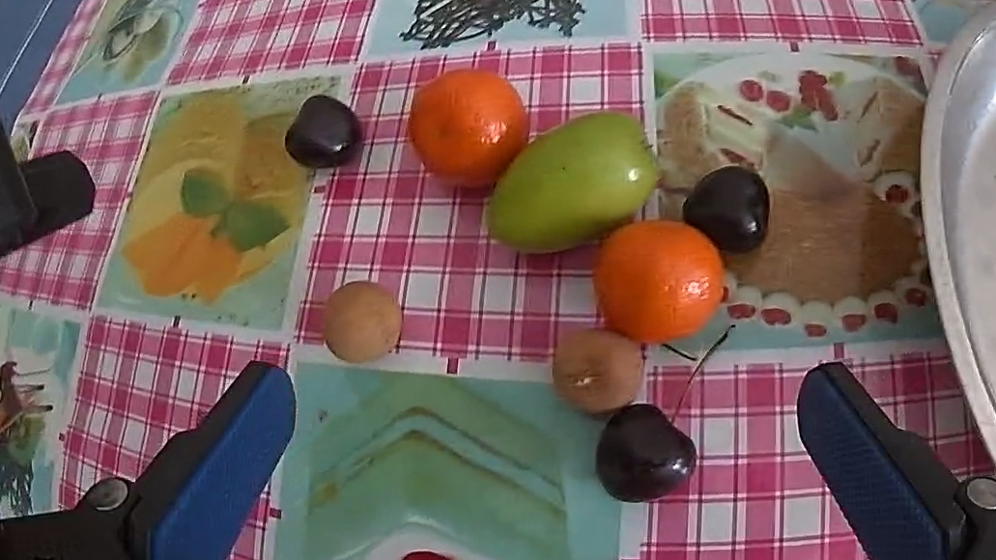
> If the gripper ignored the item closer to the image's bottom edge, which of the small orange at (x=655, y=272) or the green mango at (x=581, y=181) would it pick?
The green mango.
> Scanning this photo from top to bottom, which do you reach first, the small orange at (x=655, y=272) or the green mango?
The green mango.
